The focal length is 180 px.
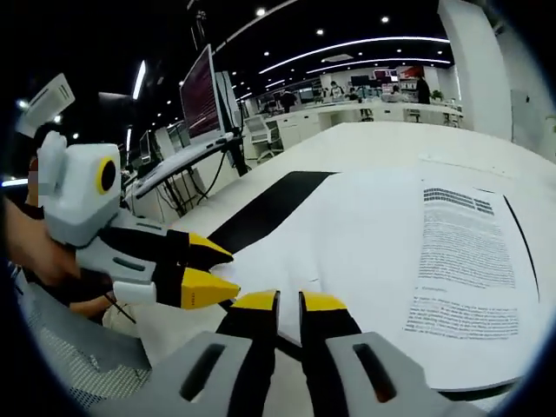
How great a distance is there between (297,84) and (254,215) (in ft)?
19.94

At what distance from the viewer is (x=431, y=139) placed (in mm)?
434

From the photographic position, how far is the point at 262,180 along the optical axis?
0.44m

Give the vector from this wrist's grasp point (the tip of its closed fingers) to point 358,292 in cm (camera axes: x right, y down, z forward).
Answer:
(5.8, 0.5, 1.1)

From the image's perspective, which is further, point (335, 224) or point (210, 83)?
point (210, 83)

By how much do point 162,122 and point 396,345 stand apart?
660.0 centimetres

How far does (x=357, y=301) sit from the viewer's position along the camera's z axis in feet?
0.42

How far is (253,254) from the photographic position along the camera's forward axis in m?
0.22

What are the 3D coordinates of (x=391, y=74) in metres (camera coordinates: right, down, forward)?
(2.695, -3.530, 3.053)

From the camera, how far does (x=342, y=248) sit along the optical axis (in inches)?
7.38

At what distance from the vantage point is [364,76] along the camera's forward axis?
3.96 metres

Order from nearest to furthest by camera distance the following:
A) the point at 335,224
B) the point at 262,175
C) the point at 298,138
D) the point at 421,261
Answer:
1. the point at 421,261
2. the point at 335,224
3. the point at 262,175
4. the point at 298,138

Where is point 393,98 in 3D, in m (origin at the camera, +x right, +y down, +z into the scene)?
(2.345, -2.473, 2.869)

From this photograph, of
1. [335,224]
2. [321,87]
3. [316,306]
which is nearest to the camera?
[316,306]

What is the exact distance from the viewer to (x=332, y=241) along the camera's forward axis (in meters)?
0.20

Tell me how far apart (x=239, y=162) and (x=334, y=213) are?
450 mm

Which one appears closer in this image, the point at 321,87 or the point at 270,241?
the point at 270,241

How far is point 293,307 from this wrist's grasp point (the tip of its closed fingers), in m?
0.03

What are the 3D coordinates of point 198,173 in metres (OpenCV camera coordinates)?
(-0.896, -0.413, 1.719)

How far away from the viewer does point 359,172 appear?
0.34 metres

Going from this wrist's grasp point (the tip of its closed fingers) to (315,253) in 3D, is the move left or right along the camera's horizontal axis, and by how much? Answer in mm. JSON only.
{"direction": "right", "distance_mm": 29}

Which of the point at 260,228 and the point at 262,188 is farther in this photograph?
the point at 262,188

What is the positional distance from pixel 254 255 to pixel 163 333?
6.08 inches

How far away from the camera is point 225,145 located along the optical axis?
391 mm

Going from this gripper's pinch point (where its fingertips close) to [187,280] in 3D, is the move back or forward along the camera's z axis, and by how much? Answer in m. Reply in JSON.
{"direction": "back", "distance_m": 0.020}

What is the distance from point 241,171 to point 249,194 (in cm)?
25.5

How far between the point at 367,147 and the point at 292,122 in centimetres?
234.6
